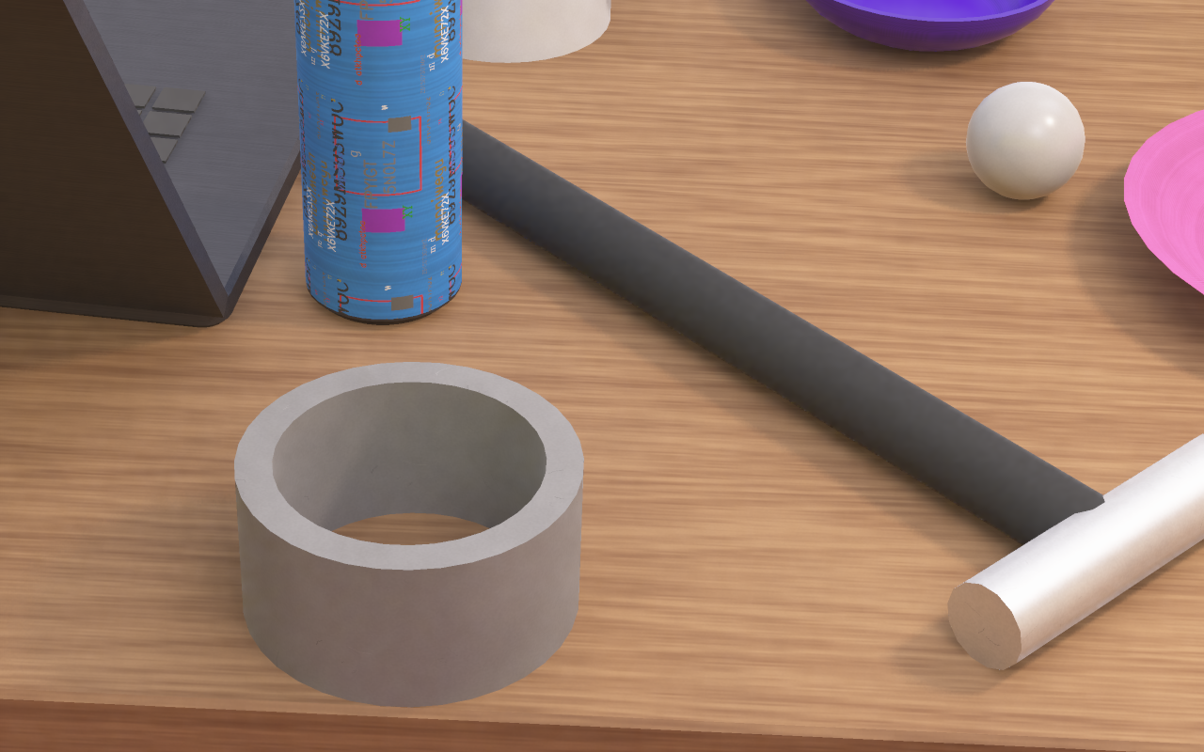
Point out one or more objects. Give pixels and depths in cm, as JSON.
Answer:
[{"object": "ball", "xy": [1025, 140], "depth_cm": 88.5}]

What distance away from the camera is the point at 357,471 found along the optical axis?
733 mm

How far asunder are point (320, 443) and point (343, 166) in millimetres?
115

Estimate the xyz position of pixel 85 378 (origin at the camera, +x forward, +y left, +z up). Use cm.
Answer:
(80.0, 16.6, -0.1)

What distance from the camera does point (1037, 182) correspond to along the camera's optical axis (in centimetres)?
89.2

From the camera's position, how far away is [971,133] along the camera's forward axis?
2.955ft

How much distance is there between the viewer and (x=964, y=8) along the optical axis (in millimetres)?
1034

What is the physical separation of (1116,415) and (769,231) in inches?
5.97

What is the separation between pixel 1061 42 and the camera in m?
1.020

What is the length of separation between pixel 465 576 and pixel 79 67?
0.169 metres

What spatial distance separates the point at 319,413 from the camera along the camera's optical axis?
711 mm

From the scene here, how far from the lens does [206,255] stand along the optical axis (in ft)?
2.589

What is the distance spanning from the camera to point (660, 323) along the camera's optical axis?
0.837 m

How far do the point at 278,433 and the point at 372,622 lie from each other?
0.224ft

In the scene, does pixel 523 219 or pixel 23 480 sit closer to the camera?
pixel 23 480

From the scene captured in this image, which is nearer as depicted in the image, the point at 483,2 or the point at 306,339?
the point at 306,339

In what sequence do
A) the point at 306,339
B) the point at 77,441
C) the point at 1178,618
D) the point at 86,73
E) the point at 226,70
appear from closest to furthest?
1. the point at 86,73
2. the point at 1178,618
3. the point at 77,441
4. the point at 306,339
5. the point at 226,70

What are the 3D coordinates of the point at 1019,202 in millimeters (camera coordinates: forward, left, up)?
(912, -153, 64)
